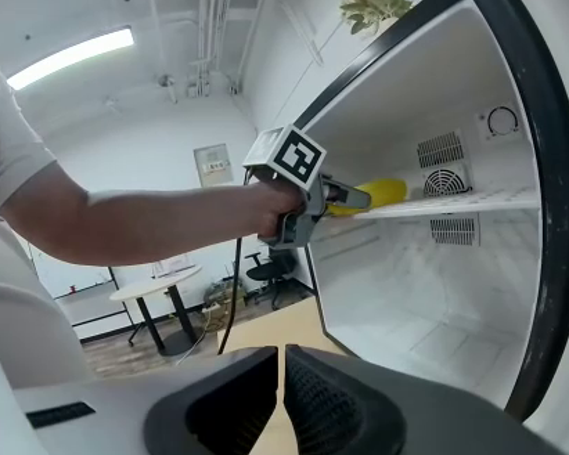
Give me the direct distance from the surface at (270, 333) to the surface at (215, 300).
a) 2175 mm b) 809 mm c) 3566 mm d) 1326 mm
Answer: a)
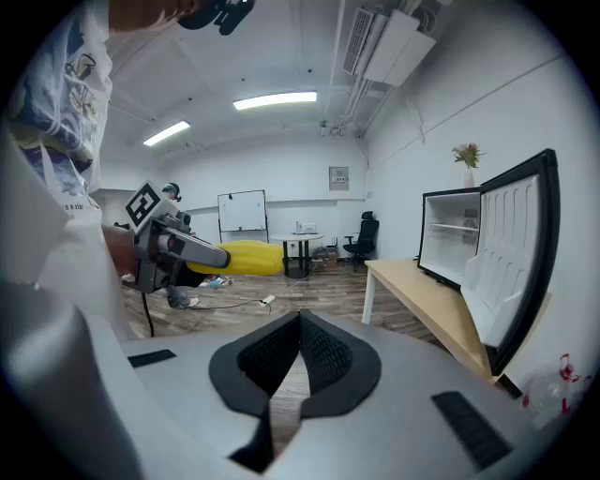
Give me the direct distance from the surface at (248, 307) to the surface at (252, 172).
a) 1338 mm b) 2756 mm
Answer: b)
